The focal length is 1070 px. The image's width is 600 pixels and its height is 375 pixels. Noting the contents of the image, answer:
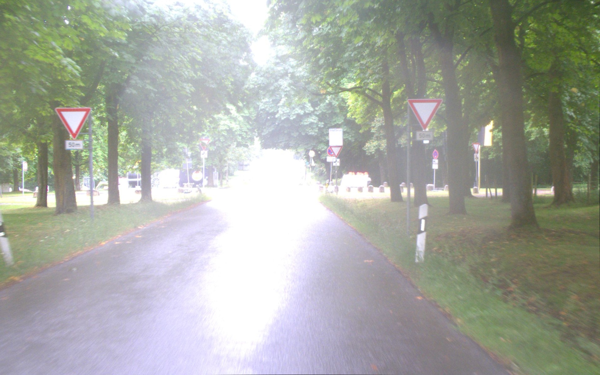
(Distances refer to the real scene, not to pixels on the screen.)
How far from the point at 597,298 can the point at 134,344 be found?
717 centimetres

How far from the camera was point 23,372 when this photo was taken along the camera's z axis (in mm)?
8170

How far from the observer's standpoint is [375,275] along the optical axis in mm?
16920

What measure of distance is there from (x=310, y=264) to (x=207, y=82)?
29.4 meters

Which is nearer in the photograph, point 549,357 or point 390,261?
point 549,357

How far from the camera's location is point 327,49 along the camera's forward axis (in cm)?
4297

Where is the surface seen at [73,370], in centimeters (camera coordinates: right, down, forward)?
(-169, 140, 809)

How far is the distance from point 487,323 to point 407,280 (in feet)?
14.3

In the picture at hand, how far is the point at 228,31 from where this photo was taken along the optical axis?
4394 centimetres

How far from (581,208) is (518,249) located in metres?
16.5

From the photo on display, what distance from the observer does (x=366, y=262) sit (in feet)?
57.2

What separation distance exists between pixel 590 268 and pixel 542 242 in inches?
240

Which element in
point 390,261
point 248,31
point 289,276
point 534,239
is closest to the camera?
point 289,276

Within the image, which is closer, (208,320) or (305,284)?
(208,320)

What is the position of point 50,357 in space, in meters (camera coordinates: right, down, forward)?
(-2.01, 1.40, 8.69)

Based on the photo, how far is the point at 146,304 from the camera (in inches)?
475

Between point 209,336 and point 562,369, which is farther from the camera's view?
point 209,336

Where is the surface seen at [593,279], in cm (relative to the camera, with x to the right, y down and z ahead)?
(422, 136, 1530)

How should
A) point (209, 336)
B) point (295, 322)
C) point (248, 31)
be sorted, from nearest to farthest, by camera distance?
point (209, 336) < point (295, 322) < point (248, 31)

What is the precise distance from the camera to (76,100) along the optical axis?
2971 cm

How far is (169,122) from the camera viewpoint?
51043mm

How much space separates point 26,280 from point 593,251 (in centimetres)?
1010

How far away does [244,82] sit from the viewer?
177 feet
